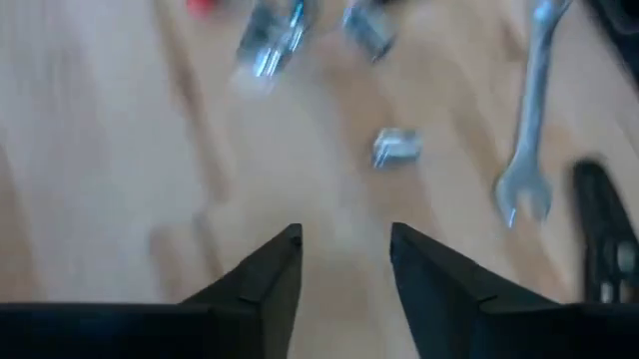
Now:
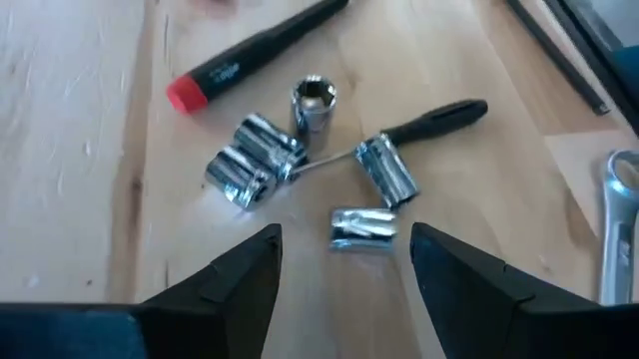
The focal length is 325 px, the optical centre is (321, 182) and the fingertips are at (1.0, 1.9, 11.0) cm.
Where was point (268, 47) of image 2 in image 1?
out of view
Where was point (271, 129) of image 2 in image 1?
[275, 12]
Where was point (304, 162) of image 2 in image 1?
[306, 32]
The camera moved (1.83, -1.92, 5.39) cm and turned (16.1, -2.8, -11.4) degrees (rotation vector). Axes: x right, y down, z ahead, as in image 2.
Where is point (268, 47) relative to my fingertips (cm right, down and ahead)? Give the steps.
Match in image 1: out of view, so can't triangulate
Estimated depth ≈ 14.6 cm
Right of the camera = (x - centre x) · depth / focal length = (268 - 321) · 14.6 / 325 = -2.4 cm
Down from the camera = (y - centre y) · depth / focal length = (47 - 182) · 14.6 / 325 = -6.1 cm
From the fingertips = (right, down, depth) - fingertips = (-2.4, -6.1, 14.6) - (1.0, 1.9, 11.0) = (-3.4, -8.0, 3.6) cm
Would the fingertips close on that exact spot? no
